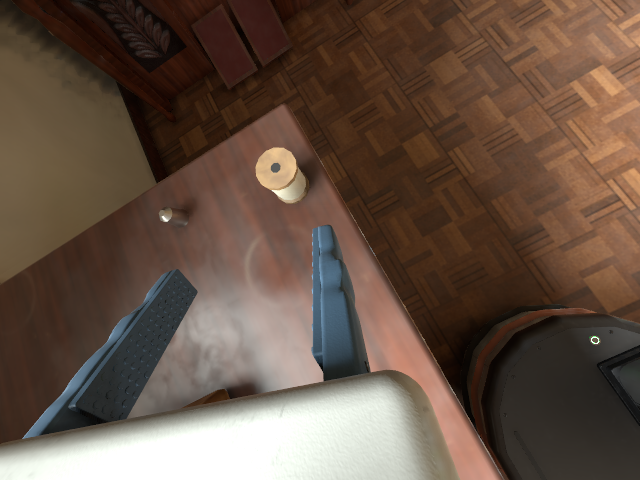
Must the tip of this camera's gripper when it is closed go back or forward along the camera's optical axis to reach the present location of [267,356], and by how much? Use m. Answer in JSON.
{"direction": "forward", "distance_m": 0.060}

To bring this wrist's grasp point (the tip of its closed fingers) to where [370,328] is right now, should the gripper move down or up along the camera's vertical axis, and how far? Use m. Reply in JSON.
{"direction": "down", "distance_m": 0.069}

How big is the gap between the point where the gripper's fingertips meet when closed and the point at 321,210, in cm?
7.2

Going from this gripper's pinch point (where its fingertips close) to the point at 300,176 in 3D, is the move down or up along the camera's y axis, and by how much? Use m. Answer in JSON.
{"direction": "up", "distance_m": 0.052}

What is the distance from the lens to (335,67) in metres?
0.992

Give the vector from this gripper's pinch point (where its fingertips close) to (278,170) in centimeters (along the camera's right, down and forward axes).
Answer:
(-2.9, -5.3, 3.2)

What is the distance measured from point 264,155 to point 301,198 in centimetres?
4.8

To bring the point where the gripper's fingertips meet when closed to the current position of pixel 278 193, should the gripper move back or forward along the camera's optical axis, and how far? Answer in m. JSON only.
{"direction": "forward", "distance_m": 0.048}

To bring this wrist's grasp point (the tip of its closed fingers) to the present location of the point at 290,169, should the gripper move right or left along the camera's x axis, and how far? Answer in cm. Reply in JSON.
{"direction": "left", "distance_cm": 2.0}

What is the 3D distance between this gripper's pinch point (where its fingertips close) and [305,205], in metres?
0.078

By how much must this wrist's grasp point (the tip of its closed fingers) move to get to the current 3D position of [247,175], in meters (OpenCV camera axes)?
(-0.068, -0.064, 0.084)

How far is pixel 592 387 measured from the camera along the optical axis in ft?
1.700

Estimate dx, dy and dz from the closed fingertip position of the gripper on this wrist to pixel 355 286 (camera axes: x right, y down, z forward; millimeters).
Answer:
(31, 36, 54)

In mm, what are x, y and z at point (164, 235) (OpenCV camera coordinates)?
(-154, -4, 229)

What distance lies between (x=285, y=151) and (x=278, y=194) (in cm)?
3.4

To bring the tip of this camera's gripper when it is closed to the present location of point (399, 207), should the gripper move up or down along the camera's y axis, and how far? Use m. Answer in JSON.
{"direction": "up", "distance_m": 0.125}

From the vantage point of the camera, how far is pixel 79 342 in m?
0.233

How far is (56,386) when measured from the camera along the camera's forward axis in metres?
0.232

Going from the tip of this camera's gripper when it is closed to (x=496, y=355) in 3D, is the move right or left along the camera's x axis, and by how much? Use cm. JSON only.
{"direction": "right", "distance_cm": 44.8}

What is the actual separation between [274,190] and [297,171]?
24 millimetres
